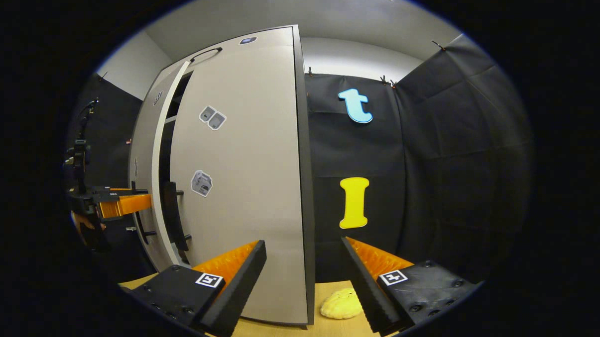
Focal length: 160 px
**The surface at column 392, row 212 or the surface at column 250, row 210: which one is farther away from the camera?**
surface at column 392, row 212

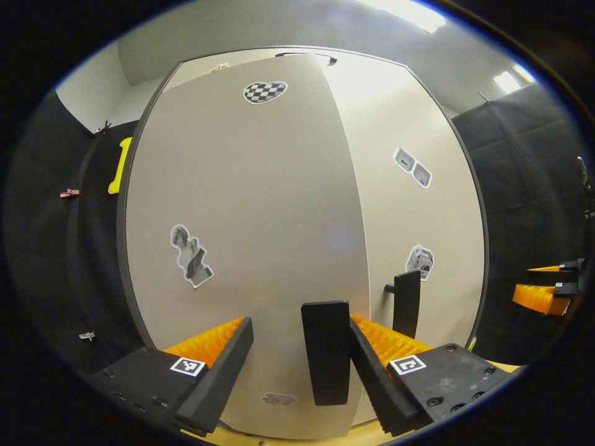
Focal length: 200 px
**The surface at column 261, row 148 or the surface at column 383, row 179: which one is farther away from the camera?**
surface at column 383, row 179

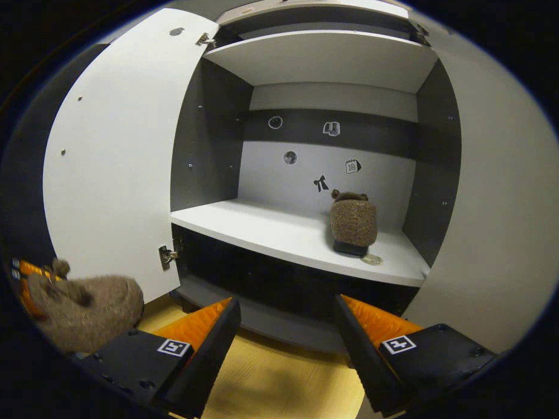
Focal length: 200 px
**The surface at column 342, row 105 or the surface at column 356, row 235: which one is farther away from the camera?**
surface at column 342, row 105

